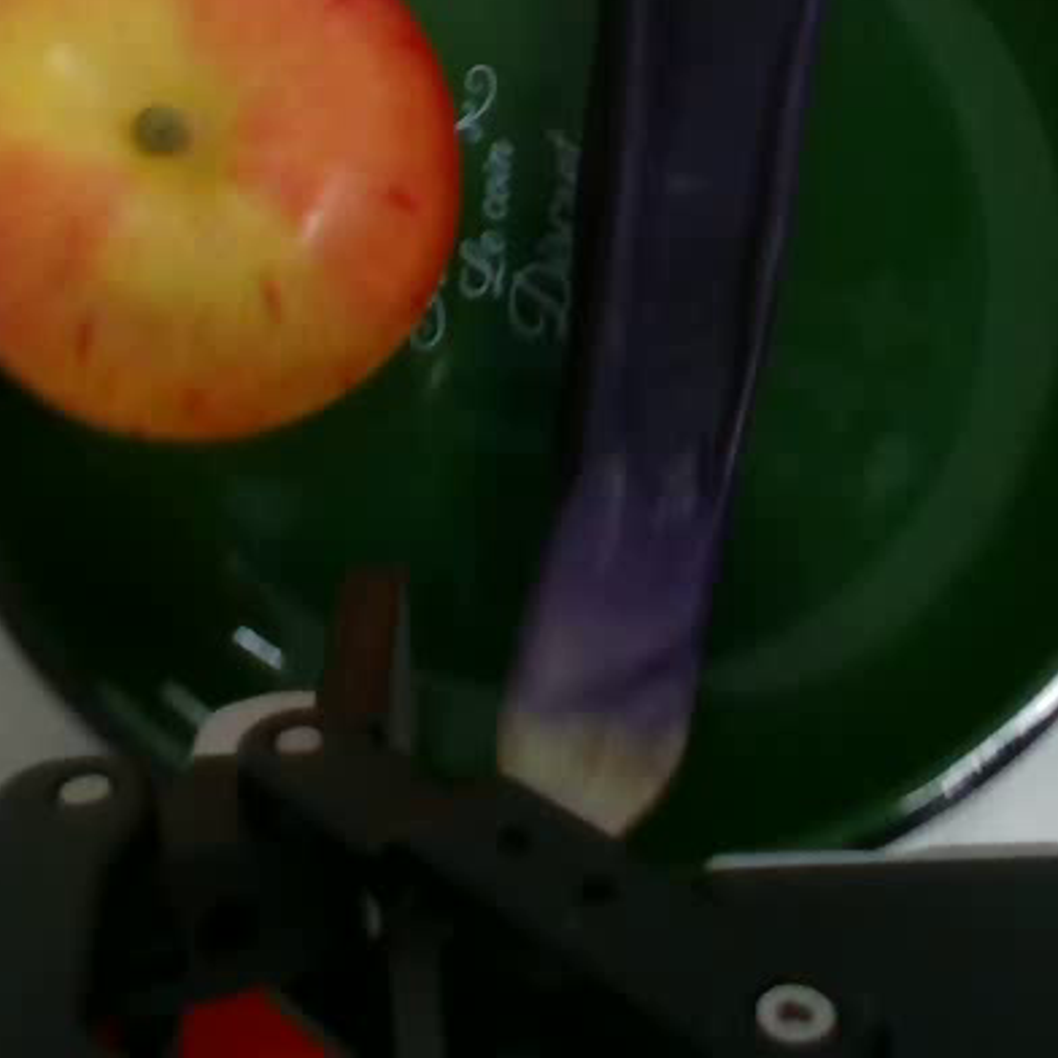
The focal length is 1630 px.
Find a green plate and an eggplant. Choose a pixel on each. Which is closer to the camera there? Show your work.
Green plate: pixel (986, 438), depth ≈ 29.5 cm
Eggplant: pixel (673, 306), depth ≈ 26.6 cm
Comparison: 26.6 < 29.5
Closer to the camera: eggplant
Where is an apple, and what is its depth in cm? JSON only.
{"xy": [179, 160], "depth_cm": 24.0}
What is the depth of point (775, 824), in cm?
26.7
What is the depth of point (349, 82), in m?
0.246
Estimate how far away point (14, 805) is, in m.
0.128
